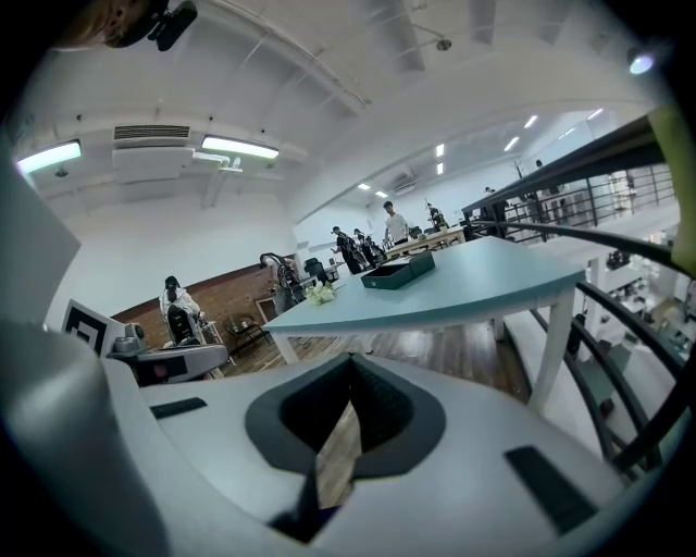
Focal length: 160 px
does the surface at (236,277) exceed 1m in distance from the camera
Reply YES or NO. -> YES
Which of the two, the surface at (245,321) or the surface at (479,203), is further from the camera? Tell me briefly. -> the surface at (245,321)
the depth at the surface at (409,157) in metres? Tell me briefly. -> Somewhere near 2.30m.
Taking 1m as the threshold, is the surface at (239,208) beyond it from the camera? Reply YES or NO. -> YES
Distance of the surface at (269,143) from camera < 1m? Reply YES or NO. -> NO
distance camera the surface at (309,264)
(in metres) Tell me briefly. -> Estimated at 3.99m.
